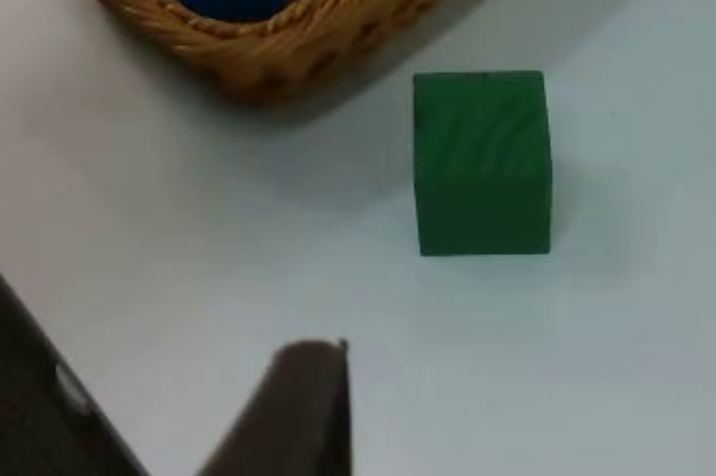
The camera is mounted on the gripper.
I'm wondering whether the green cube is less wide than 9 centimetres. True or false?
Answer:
true
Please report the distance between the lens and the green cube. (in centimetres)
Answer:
approx. 45.0 centimetres
